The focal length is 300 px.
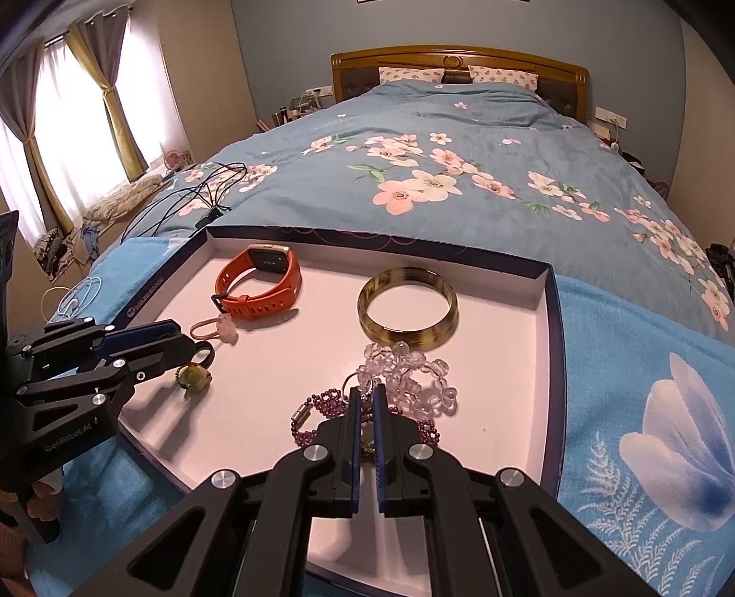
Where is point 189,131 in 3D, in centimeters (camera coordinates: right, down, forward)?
(-139.5, -136.7, 175.1)

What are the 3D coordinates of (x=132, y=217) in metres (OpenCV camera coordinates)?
(-1.619, -0.608, 1.506)

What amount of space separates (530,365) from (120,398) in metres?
0.211

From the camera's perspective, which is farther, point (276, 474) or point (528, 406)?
point (528, 406)

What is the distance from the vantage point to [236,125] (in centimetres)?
215.3

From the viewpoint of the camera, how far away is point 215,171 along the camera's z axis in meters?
0.871

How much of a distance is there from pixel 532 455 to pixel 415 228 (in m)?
0.312

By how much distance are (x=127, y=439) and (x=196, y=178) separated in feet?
3.302

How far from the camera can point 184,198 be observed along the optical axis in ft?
2.343

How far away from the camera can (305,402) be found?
0.464 ft

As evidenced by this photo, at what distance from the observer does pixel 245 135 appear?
2292 millimetres

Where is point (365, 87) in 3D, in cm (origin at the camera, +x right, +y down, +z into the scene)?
(-0.7, -152.8, 172.6)

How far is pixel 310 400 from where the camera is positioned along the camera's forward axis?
14.2 cm

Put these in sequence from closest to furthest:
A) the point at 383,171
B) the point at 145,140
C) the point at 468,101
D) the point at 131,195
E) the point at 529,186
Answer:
the point at 383,171, the point at 529,186, the point at 468,101, the point at 131,195, the point at 145,140

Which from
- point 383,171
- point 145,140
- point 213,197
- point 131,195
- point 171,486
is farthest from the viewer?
point 145,140

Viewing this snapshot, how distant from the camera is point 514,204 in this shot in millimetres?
424

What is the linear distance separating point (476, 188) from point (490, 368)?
0.397 metres

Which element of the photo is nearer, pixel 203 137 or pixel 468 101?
pixel 468 101

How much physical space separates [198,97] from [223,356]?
102.26 inches

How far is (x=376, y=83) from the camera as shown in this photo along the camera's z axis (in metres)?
1.665

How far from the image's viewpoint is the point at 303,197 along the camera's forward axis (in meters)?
0.447

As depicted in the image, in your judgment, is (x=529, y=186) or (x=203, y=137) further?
(x=203, y=137)

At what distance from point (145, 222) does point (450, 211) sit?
2.740ft
